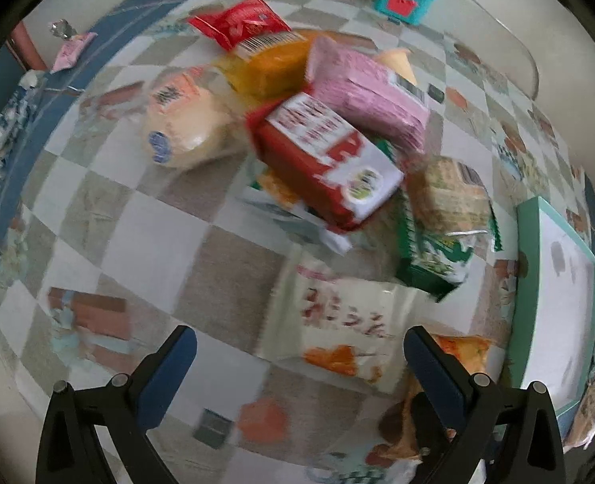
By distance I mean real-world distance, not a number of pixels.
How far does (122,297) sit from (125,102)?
0.565 feet

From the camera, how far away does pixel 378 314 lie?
4.79 inches

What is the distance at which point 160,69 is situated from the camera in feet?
0.542

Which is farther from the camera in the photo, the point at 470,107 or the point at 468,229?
the point at 470,107

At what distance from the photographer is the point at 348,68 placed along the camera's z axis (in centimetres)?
11.6

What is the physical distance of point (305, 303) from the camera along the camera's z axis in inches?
4.61

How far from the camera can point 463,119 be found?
18.3 centimetres

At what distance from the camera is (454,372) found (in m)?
0.063

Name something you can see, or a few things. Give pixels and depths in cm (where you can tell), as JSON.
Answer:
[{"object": "white packet", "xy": [340, 322], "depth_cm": 11.6}, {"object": "red-and-white packet", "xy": [323, 162], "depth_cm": 9.9}, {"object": "small pink sachet", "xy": [71, 52]}, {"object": "wrapped bun", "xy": [180, 123], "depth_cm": 10.5}]

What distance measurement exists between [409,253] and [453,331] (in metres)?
0.083

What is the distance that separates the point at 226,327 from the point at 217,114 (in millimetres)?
119

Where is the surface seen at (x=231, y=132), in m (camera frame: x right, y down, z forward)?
(-0.039, -0.066, 0.132)

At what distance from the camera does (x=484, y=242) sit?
6.18 inches

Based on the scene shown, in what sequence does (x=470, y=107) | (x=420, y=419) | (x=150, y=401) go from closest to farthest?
(x=150, y=401)
(x=420, y=419)
(x=470, y=107)

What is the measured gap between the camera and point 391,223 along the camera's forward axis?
15.2cm

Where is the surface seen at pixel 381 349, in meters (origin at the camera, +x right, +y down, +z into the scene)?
(0.046, 0.058, 0.118)

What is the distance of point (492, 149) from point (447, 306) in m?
0.177

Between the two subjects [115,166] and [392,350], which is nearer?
[392,350]
